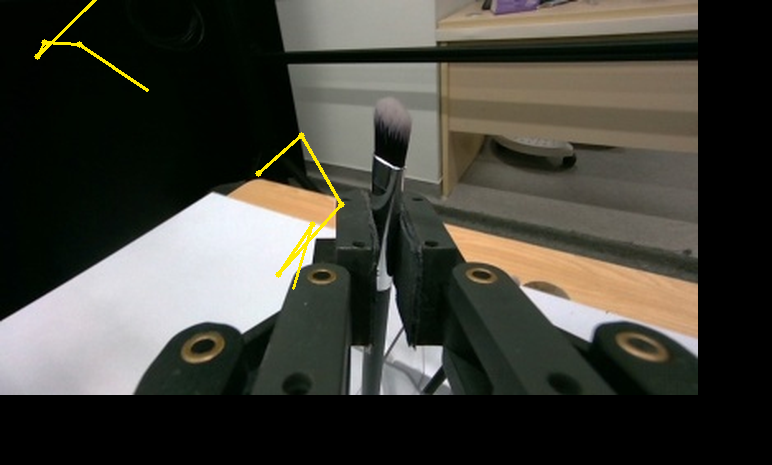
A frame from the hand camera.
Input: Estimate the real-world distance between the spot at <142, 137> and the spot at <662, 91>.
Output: Around 167.6 centimetres, point to point.
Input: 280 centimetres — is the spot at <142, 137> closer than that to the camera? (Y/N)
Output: Y
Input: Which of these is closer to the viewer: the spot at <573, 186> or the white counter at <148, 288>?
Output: The white counter at <148, 288>, it seems.
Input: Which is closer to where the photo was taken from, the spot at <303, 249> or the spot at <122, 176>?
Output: The spot at <303, 249>, by the look of it.
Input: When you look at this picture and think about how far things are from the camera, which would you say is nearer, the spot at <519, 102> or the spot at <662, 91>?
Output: It's the spot at <662, 91>.
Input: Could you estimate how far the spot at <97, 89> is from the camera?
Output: It's about 111.9 centimetres away.
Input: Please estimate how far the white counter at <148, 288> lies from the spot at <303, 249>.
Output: Around 20.3 centimetres.
